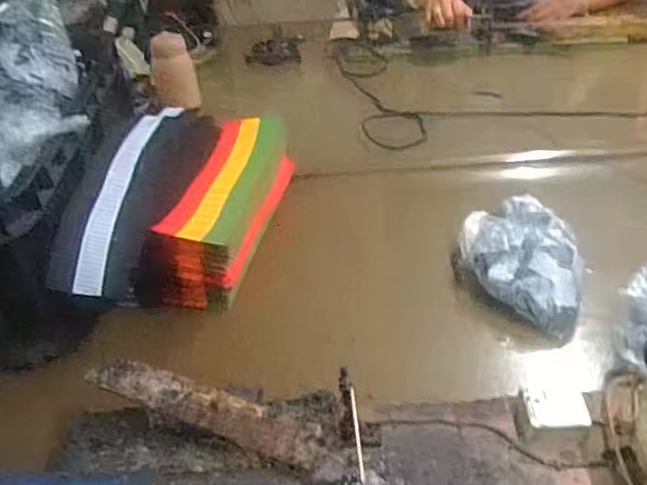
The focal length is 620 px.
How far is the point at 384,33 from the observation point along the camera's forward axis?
1.403 meters

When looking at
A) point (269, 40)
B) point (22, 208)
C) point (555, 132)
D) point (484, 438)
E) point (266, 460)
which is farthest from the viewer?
point (269, 40)

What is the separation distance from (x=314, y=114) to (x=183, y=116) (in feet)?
1.040

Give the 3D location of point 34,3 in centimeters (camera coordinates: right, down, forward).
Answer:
(-42.5, -35.2, 93.2)

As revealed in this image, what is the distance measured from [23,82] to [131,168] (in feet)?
0.779

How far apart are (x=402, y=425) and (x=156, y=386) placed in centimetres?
20.5

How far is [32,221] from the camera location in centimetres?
62.3

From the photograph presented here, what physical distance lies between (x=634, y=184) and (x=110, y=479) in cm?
78.6

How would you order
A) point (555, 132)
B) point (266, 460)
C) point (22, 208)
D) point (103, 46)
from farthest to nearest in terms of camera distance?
1. point (555, 132)
2. point (103, 46)
3. point (22, 208)
4. point (266, 460)

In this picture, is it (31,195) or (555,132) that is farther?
(555,132)

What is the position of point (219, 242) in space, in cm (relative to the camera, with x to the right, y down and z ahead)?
(-11.3, 0.0, 67.8)

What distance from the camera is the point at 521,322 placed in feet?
2.132

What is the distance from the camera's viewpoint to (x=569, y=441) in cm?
48.8

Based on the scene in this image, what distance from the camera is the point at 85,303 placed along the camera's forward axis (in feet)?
2.241

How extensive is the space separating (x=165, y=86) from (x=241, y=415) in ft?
2.802

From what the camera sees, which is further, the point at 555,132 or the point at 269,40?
the point at 269,40

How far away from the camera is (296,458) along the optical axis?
437 mm

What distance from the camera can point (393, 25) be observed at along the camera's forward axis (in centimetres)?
141.2

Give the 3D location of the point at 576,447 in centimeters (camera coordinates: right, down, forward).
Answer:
(19.9, 16.2, 48.4)

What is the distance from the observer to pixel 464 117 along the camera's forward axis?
1.120m

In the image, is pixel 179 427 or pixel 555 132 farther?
pixel 555 132

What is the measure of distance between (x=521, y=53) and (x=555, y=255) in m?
0.872

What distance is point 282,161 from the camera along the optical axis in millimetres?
885
